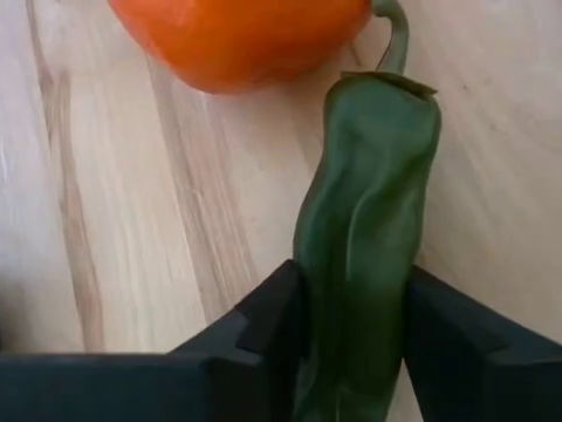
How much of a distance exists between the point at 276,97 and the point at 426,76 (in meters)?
0.049

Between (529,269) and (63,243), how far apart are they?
0.156 metres

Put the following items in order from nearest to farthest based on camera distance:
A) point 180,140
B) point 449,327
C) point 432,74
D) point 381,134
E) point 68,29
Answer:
point 449,327 < point 381,134 < point 432,74 < point 180,140 < point 68,29

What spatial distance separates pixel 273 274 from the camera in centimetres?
9.5

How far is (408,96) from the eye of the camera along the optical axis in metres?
0.089

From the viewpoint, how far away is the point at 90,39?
155 millimetres

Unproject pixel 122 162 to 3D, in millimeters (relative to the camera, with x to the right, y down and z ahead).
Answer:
(-57, -18, 143)

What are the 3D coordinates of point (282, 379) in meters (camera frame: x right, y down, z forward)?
(0.000, 0.033, 0.075)

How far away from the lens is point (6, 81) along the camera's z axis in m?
0.164

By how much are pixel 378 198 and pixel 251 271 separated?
53 millimetres

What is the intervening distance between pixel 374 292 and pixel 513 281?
0.046 meters

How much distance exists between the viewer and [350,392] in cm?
9.2

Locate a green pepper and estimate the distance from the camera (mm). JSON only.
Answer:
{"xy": [365, 223], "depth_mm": 89}

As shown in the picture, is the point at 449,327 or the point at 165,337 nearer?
the point at 449,327

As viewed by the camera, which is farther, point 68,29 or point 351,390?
point 68,29

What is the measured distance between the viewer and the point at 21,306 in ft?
0.478

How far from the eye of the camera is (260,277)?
0.402ft

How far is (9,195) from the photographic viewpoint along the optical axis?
0.155 meters
